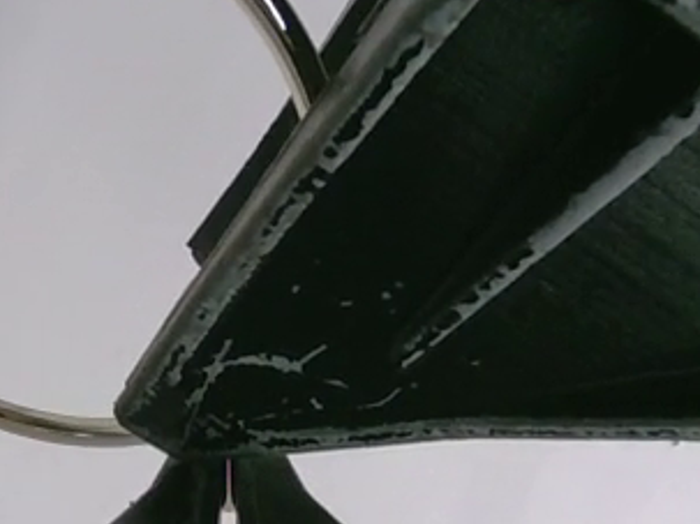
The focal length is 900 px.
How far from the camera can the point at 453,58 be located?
9.1 cm

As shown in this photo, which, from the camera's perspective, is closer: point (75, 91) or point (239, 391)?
point (239, 391)

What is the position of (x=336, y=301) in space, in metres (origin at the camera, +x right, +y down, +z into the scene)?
(-0.002, 0.005, 0.106)

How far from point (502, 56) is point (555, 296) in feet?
0.092

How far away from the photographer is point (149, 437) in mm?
119

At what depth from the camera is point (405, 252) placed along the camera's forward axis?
10.2 centimetres

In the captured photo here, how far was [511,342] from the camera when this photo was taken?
0.107m

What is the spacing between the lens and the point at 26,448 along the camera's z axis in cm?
67.3

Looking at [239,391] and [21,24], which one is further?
[21,24]

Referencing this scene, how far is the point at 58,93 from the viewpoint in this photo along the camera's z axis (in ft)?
2.262

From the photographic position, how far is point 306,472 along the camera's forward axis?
679 millimetres

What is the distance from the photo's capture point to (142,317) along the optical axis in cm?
68.8

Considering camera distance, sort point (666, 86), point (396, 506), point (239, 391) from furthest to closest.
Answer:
point (396, 506), point (239, 391), point (666, 86)

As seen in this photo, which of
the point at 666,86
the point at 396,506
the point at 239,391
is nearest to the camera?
the point at 666,86

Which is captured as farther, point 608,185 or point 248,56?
point 248,56

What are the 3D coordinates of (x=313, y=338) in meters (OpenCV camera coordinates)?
(-0.005, 0.009, 0.108)

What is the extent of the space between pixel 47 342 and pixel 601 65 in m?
0.648

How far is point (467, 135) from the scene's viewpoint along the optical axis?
9.5 centimetres

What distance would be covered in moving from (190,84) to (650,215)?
2.092ft

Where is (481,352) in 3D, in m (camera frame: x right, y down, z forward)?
(0.015, 0.011, 0.108)

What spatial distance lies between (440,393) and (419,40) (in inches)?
1.70

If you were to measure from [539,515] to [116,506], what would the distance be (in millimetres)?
327
